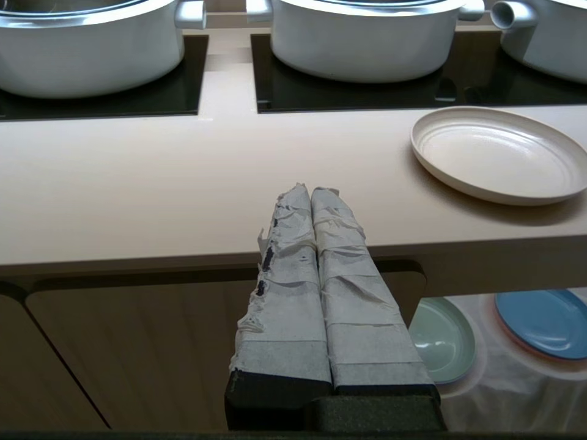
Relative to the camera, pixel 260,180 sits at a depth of 45 centimeters.
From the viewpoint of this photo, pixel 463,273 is 42 centimeters away.
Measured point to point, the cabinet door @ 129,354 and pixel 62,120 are 34 centimeters apart.
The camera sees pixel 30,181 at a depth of 44 centimeters.
